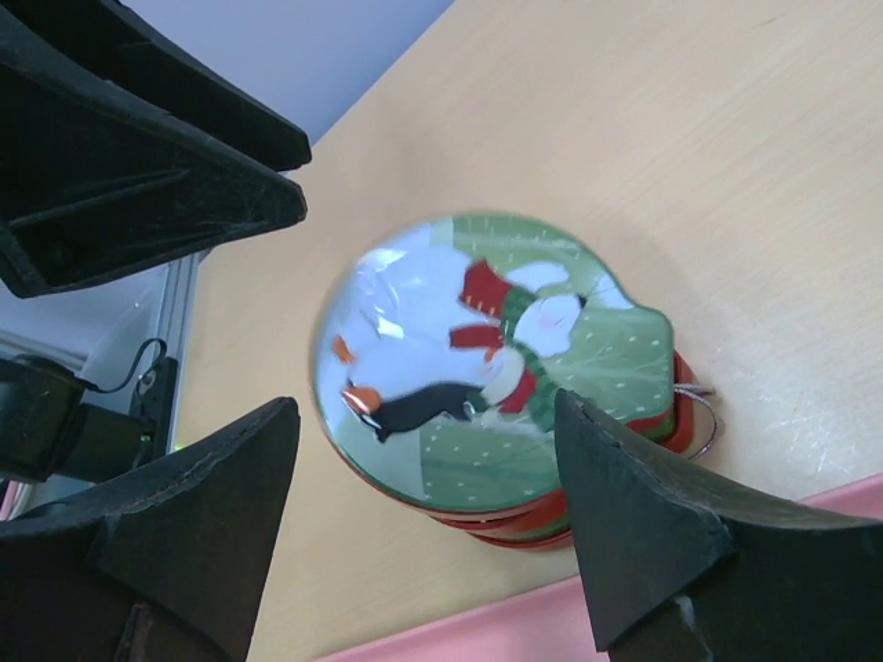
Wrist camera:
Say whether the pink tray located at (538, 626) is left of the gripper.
no
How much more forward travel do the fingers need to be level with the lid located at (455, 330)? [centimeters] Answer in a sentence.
The forward distance from the fingertips along the tool axis to the lid located at (455, 330) is 4.7 centimeters.
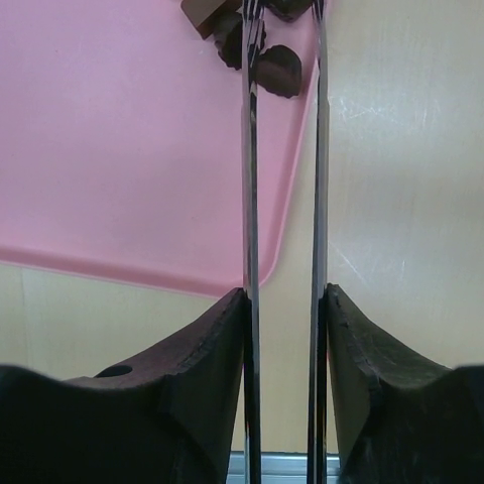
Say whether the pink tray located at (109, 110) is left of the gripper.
yes
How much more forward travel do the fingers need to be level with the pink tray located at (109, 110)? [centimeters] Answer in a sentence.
The forward distance from the fingertips along the tool axis to the pink tray located at (109, 110) is 12.9 centimeters.
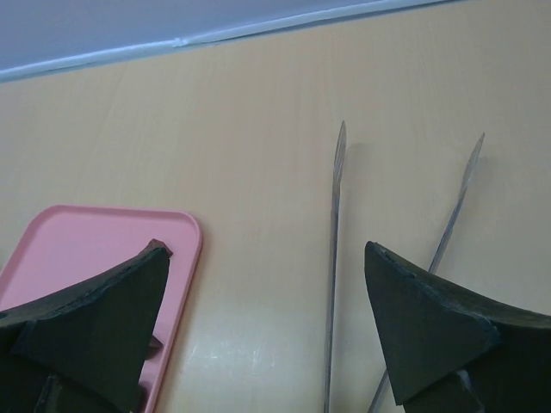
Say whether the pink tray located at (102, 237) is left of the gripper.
yes
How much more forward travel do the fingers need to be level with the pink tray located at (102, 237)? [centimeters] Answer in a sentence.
The forward distance from the fingertips along the tool axis to the pink tray located at (102, 237) is 12.3 centimeters.
